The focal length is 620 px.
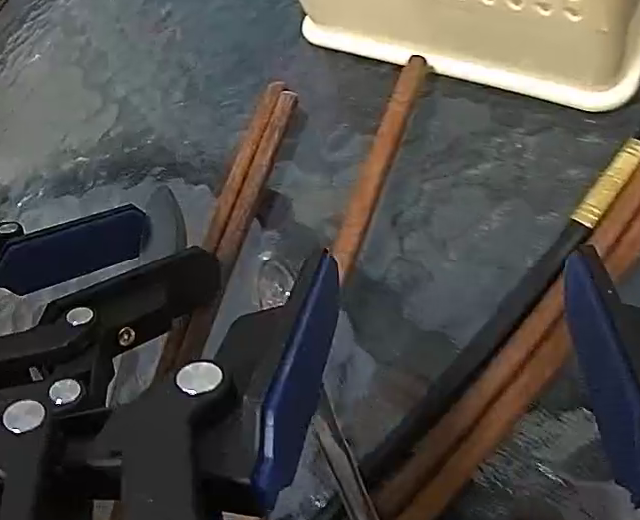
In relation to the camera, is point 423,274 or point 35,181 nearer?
point 423,274

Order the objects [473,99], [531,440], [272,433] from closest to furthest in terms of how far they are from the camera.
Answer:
[272,433], [531,440], [473,99]

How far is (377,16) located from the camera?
0.660 feet

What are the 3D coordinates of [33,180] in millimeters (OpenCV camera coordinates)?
(-134, -29, 263)

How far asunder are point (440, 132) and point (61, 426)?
152mm

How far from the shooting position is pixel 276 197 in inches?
8.14

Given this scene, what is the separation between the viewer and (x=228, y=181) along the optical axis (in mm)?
208

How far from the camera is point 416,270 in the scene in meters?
0.175

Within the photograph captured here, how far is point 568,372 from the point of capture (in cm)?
14.6

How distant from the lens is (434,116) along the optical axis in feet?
0.651

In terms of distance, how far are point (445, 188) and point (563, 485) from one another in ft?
0.313

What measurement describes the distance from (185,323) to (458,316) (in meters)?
0.082

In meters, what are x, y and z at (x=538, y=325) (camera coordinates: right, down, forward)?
(0.053, 0.018, 0.147)

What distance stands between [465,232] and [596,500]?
0.085 meters

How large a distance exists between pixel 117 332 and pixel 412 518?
0.268 feet

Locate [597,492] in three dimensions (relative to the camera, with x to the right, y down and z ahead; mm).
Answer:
(62, 60, 131)

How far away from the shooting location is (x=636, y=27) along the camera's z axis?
16.4cm

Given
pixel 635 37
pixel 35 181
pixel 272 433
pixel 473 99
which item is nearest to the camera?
pixel 272 433

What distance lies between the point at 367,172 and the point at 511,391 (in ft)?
0.260

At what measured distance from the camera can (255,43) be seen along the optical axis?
0.252 metres

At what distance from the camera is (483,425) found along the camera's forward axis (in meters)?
0.142

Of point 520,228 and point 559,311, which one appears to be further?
point 520,228

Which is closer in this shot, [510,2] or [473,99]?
[510,2]
